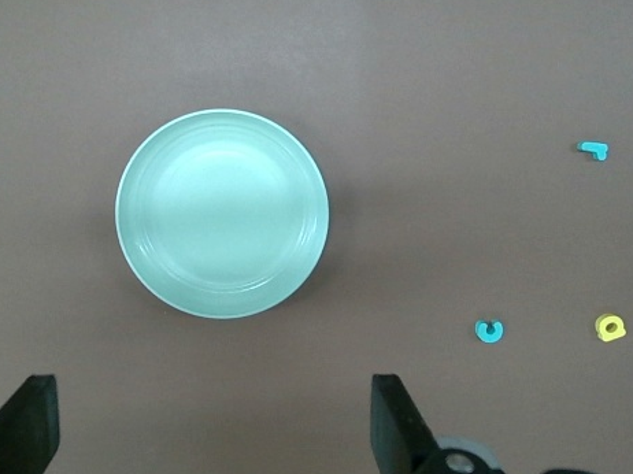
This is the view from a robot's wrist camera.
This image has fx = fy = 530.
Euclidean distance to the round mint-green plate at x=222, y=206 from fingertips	35.3 centimetres
